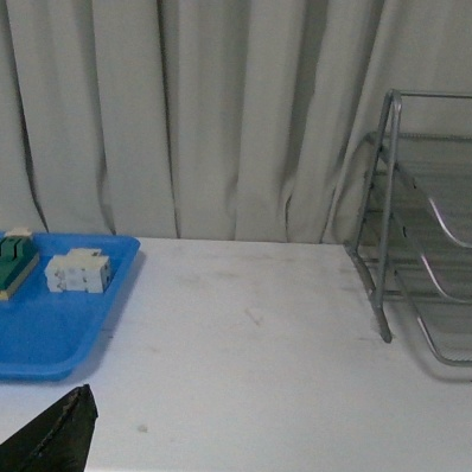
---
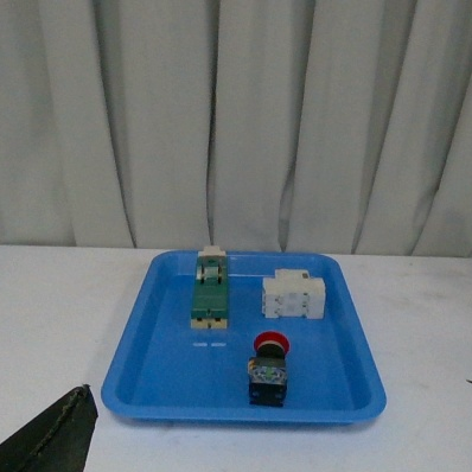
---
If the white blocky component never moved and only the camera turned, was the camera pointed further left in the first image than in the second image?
no
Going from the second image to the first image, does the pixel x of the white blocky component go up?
no
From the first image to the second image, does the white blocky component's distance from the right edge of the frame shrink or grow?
shrink
